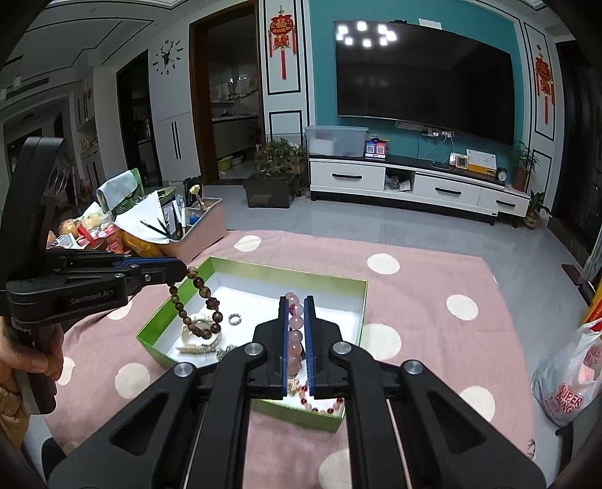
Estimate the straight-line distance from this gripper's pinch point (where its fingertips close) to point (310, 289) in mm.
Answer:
236

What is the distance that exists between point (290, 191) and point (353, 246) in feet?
4.423

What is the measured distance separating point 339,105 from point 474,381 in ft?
6.578

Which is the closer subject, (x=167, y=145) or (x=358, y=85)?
(x=358, y=85)

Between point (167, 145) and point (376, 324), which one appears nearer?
point (376, 324)

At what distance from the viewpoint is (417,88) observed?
54.44 inches

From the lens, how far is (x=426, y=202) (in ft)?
5.318

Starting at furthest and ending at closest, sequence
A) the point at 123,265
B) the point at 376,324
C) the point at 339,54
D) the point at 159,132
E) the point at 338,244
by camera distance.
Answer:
the point at 159,132, the point at 339,54, the point at 338,244, the point at 376,324, the point at 123,265

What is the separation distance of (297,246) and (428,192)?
150.5 cm

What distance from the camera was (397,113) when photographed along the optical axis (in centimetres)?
155.7

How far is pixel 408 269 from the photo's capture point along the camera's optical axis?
45.1cm

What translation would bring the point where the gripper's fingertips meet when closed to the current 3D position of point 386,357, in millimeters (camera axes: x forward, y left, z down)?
(157, -126, 125)

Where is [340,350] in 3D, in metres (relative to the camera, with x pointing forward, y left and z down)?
(0.074, -0.015, 0.037)

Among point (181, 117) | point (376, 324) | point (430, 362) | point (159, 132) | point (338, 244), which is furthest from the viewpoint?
point (159, 132)

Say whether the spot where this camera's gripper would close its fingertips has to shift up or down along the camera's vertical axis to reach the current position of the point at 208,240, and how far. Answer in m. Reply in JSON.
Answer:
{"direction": "up", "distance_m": 0.045}

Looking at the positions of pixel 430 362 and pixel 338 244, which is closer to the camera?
pixel 430 362

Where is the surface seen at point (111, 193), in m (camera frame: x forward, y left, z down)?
(0.491, 0.534, -0.147)

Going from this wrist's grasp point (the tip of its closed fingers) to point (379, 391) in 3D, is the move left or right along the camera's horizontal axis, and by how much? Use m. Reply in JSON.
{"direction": "right", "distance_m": 0.022}

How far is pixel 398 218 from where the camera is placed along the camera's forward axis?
5.329 ft

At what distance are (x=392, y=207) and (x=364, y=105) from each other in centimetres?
89.2

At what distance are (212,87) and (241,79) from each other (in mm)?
539

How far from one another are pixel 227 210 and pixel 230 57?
3273 mm

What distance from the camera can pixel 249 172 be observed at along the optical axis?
9.761 ft

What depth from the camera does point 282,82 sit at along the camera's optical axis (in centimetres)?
172.0

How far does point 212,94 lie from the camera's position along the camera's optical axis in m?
3.266

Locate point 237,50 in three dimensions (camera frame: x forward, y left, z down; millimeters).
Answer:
(2897, 1054, -3401)

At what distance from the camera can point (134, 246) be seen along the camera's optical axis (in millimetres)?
438
